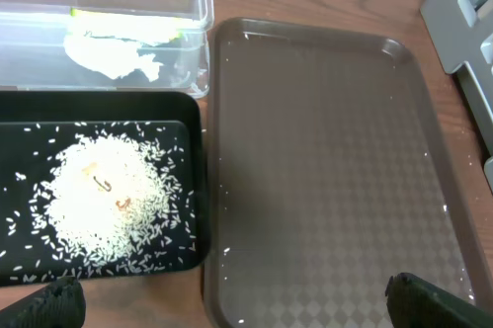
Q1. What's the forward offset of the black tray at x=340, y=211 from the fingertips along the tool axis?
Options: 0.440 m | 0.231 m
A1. 0.231 m

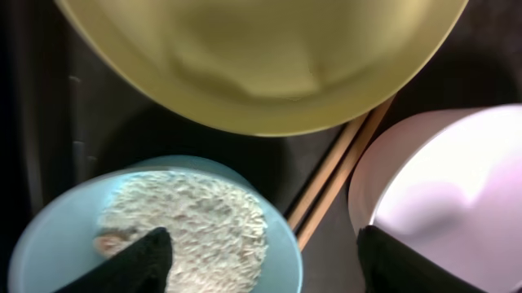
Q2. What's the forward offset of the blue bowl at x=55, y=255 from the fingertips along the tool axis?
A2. 0.010 m

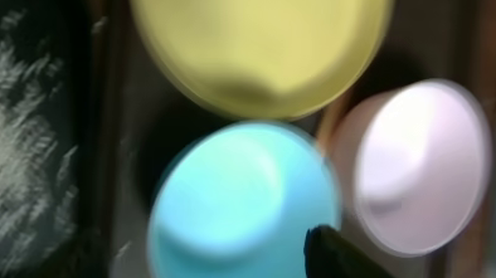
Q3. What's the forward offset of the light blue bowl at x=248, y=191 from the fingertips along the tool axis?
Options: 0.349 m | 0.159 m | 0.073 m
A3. 0.159 m

